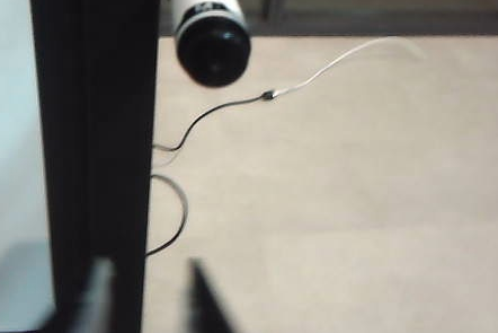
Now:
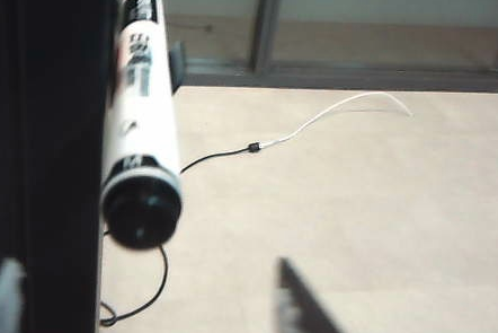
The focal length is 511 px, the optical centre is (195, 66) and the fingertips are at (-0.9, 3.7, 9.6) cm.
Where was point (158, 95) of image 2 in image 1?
out of view
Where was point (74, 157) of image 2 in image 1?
[135, 32]
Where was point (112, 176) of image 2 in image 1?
[185, 20]
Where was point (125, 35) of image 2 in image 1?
out of view
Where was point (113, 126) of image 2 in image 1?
out of view
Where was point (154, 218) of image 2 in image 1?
[227, 55]
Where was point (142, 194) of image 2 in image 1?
[217, 31]
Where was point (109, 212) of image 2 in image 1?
[186, 51]
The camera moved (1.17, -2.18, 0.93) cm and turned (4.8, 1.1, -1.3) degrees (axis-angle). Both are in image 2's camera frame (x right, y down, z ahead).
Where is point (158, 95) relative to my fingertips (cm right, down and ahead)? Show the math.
Match in image 1: out of view, so can't triangulate
Depth ≈ 12.2 cm
Right of the camera = (x - centre x) * depth / focal length = (158 - 195) * 12.2 / 511 = -0.9 cm
Down from the camera = (y - centre y) * depth / focal length = (95 - 66) * 12.2 / 511 = 0.7 cm
Offset = (right, down, depth) - fingertips = (-0.9, 0.7, 12.2) - (-0.9, 3.7, 9.6) = (0.0, -3.0, 2.6) cm
If I closed now, would that point be between the fingertips? no
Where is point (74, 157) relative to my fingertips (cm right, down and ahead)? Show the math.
Match in image 1: (135, 32)
Lens distortion: small
Corrected for the turn = (135, 32) rotated by (-4.8, -1.1, 1.3) degrees = (125, 73)
Disparity in y = 73 - 157 = -84 px
Pixels from centre = 73 - 66 = 7 px
Depth = (focal length * move down - pixels from centre * move ahead) / disparity = (511 * (-2.18) - 7 * 0.93) / (-84) = (-1113.98 - 6.51) / (-84) = -1120.49 / (-84) = 13.3 cm
Right of the camera = (x - centre x) * depth / focal length = (74 - 195) * 13.3 / 511 = -3.1 cm
Down from the camera = (y - centre y) * depth / focal length = (157 - 66) * 13.3 / 511 = 2.4 cm
Offset = (right, down, depth) - fingertips = (-3.1, 2.4, 13.3) - (-0.9, 3.7, 9.6) = (-2.2, -1.3, 3.7) cm
If I closed now, would that point be between the fingertips? no
